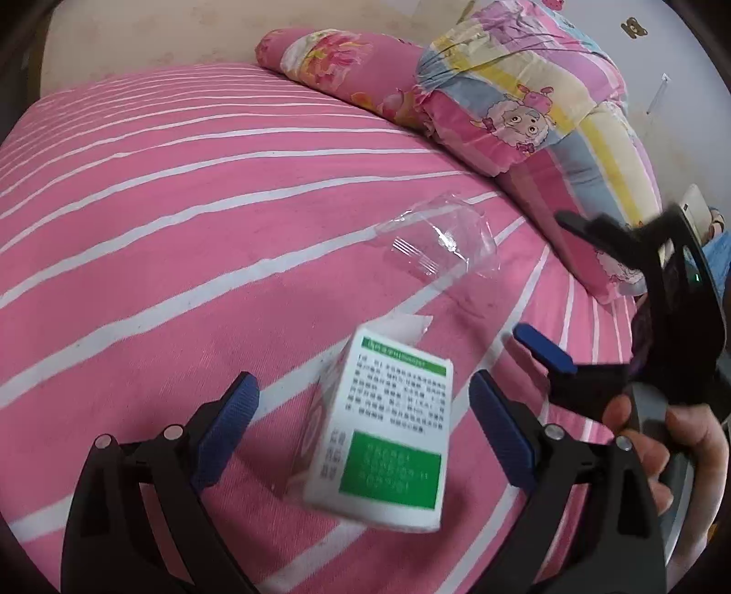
the spot at pixel [368, 80] observed depth ... 46.5 centimeters.
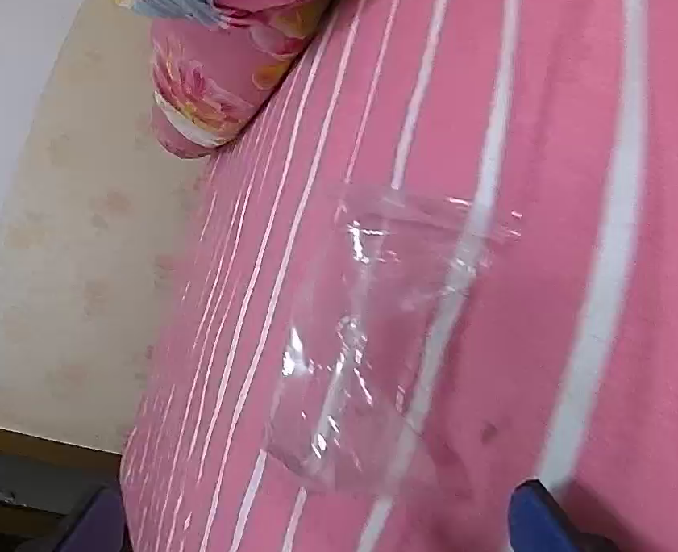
the spot at pixel [589, 174] observed depth ... 12.7 centimeters.
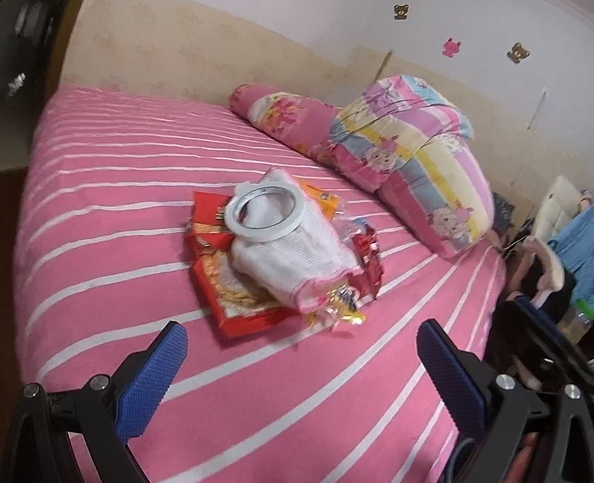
the spot at pixel [351, 83] observed depth ... 210.8 centimeters.
